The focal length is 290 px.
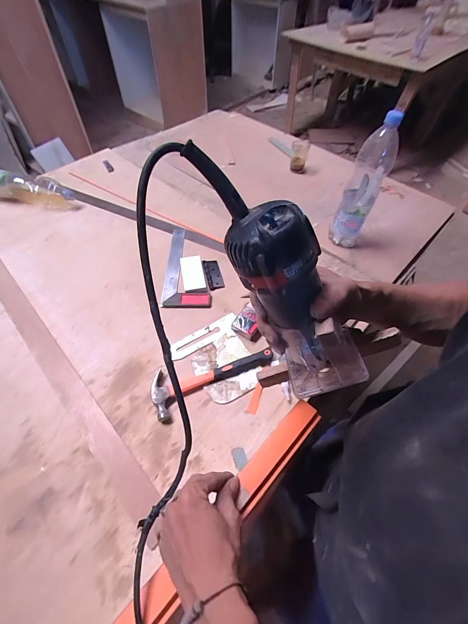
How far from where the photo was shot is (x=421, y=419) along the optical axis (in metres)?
0.29

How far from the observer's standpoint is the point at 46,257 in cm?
83.4

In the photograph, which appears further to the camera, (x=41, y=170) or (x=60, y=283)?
(x=41, y=170)

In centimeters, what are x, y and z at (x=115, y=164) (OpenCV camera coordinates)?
(-45.6, -56.5, 112.1)

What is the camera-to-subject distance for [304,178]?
1.12 meters

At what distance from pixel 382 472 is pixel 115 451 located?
452 mm

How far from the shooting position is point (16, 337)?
0.67 meters

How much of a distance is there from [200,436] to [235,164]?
1028 mm

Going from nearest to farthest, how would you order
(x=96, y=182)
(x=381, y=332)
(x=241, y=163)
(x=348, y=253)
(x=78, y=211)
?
(x=381, y=332) < (x=348, y=253) < (x=78, y=211) < (x=96, y=182) < (x=241, y=163)

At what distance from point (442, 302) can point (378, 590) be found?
0.34 meters

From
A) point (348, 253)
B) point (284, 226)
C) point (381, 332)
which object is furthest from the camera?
point (348, 253)

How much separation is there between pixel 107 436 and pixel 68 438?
73mm

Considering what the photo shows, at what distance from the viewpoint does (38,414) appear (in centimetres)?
57.5

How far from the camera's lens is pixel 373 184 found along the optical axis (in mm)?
741

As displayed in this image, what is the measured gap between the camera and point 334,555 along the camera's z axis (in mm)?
398

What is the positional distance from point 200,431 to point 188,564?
0.29 metres

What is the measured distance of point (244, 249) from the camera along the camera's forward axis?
236mm

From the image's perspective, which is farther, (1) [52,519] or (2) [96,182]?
(2) [96,182]

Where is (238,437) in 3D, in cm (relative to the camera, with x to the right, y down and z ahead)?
(0.8, 24.3, 56.7)

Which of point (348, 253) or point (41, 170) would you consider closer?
point (348, 253)

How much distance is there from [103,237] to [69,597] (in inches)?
31.41

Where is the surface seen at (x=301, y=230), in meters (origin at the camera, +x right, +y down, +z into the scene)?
(0.054, -0.065, 0.234)

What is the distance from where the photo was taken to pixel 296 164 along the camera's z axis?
1.08 m
